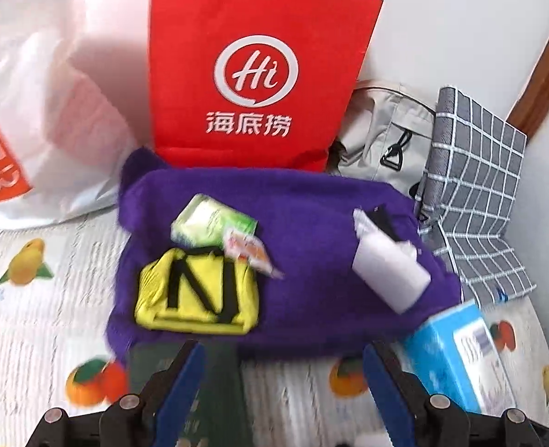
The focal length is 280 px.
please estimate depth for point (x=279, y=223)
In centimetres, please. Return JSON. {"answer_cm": 33.6}
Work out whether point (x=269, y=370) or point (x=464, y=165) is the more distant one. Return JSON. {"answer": "point (x=464, y=165)"}
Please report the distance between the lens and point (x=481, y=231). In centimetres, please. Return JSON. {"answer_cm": 40.5}
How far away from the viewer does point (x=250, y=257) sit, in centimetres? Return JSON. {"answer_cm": 24.8}
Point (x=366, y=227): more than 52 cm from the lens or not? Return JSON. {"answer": false}
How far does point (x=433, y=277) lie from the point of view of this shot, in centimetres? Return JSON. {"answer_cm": 27.7}
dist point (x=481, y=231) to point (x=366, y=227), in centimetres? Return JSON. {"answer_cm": 27.6}
